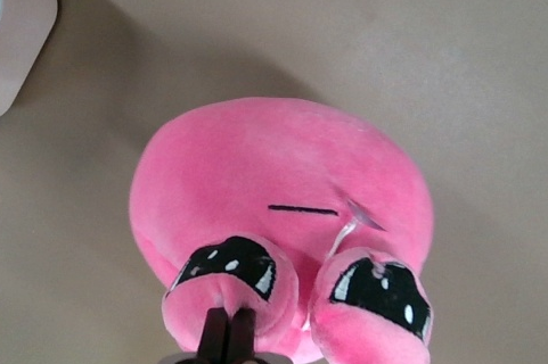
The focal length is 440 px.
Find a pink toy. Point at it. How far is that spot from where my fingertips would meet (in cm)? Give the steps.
Where the fingertips would meet: pixel (231, 332), depth ≈ 16.4 cm
Pink toy: pixel (276, 207), depth ≈ 20.4 cm
Ahead = object depth - fingertip depth = 20.4 - 16.4 = 4.0 cm
Right of the fingertips ≈ 1.8 cm
Down from the fingertips ≈ -4.4 cm
Straight-line distance = sqrt(ahead^2 + right^2 + down^2) = sqrt(4.0^2 + 1.8^2 + (-4.4)^2) = 6.2 cm
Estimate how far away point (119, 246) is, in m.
0.558
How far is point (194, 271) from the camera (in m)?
0.163
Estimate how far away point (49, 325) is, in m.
0.609
